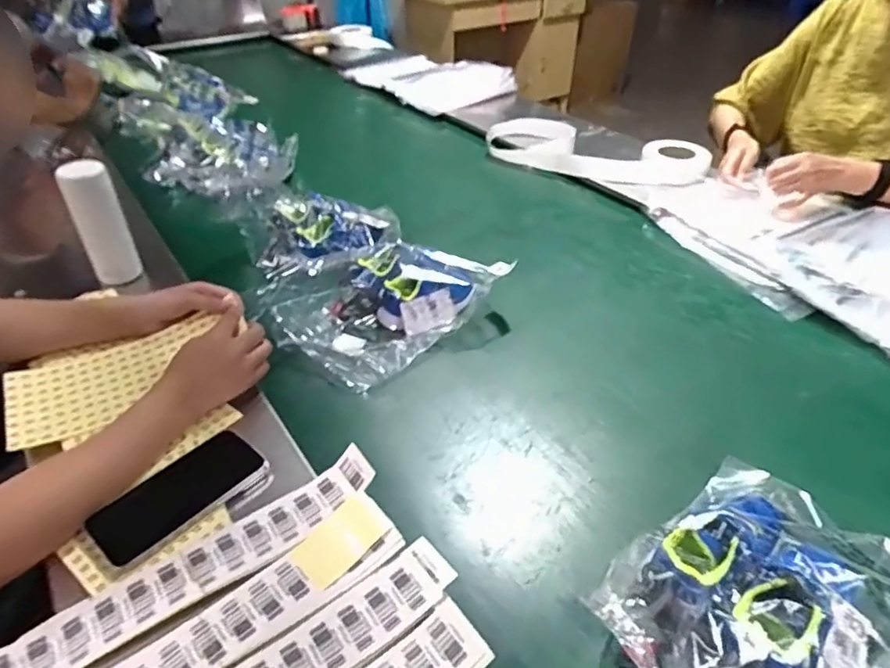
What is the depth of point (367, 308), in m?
0.781
